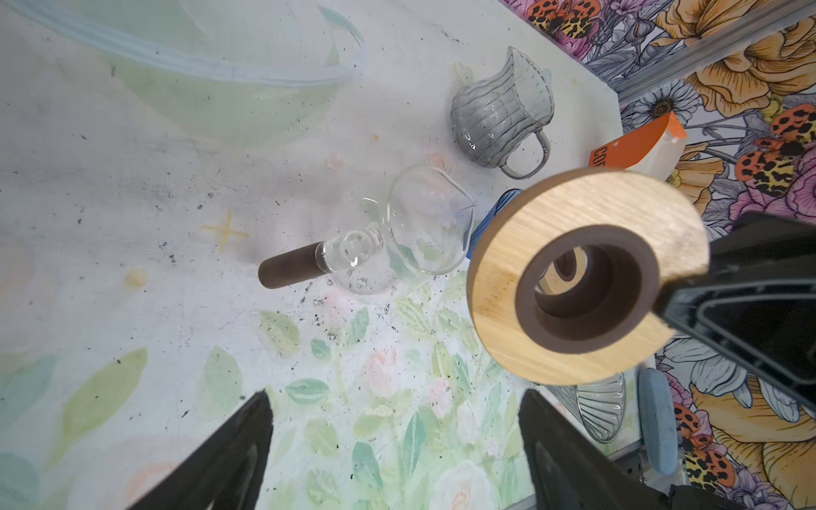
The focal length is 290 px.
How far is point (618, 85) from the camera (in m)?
0.73
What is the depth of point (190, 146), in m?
0.23
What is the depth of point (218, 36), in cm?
25.2
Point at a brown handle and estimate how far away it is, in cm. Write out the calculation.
Location: (290, 268)
Edge pixels: (287, 252), (296, 282)
Apparent span = sqrt((296 - 287)^2 + (282 - 252)^2) = 31 px
True span ≈ 2.0 cm
Depth = focal length * true span / apparent span = 290 * 2.0 / 31 = 18.7 cm
